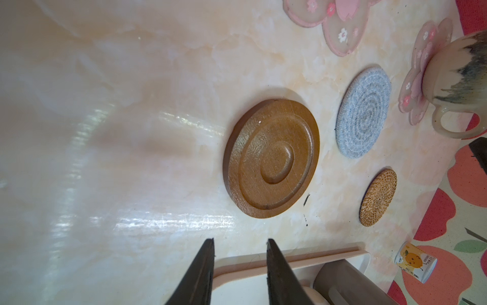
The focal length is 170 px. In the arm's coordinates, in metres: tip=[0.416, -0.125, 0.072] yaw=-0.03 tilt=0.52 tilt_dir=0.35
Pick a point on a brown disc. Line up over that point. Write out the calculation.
Brown disc: at (273, 145)
Spot straight below the gripper: (204, 194)
Error right in the picture: about 0.063 m
Error up in the picture: about 0.035 m
Picture right, in the arm's axes = (cos(yaw), sin(yaw)) = (cos(-0.03), sin(-0.03)) = (1.000, -0.030)
Picture up, in the arm's axes = (-sin(yaw), cos(yaw)) = (0.030, 1.000)
Move = error right * picture right + error up * picture up = 0.063 * (1.000, -0.030) + 0.035 * (0.030, 1.000) = (0.064, 0.033) m
New position = tip + move = (0.416, -0.125) + (0.064, 0.033) = (0.480, -0.092) m
Distance to move = sqrt(0.064^2 + 0.033^2) = 0.072 m
Lined up before the move (within 0.02 m)? 0.072 >= 0.02, so no
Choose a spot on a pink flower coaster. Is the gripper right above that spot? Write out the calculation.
Pink flower coaster: at (433, 37)
Spot straight below the gripper: (204, 194)
Error right in the picture: about 0.365 m
Error up in the picture: about 0.157 m
Picture right, in the arm's axes = (cos(yaw), sin(yaw)) = (cos(-0.03), sin(-0.03)) = (1.000, -0.030)
Picture up, in the arm's axes = (-sin(yaw), cos(yaw)) = (0.030, 1.000)
Move = error right * picture right + error up * picture up = 0.365 * (1.000, -0.030) + 0.157 * (0.030, 1.000) = (0.370, 0.146) m
New position = tip + move = (0.416, -0.125) + (0.370, 0.146) = (0.786, 0.021) m
Distance to move = sqrt(0.370^2 + 0.146^2) = 0.398 m
Lined up (within 0.02 m)? 0.398 >= 0.02, so no
